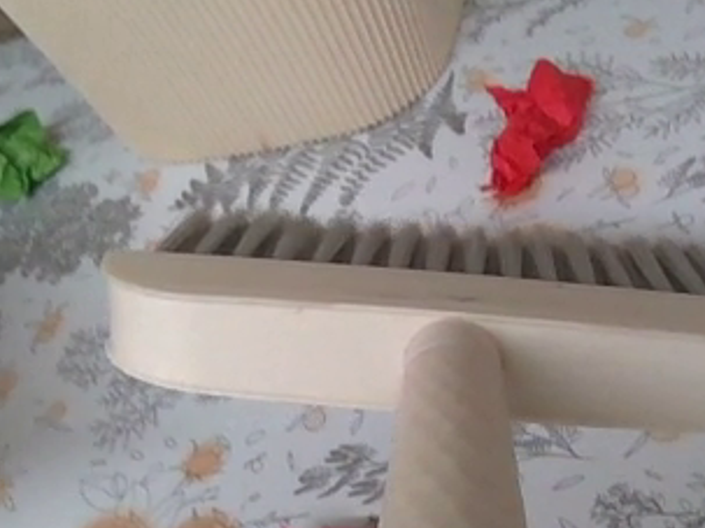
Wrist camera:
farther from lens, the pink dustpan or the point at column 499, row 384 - Not in frame.
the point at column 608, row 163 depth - 0.39 m.
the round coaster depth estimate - Not in frame.
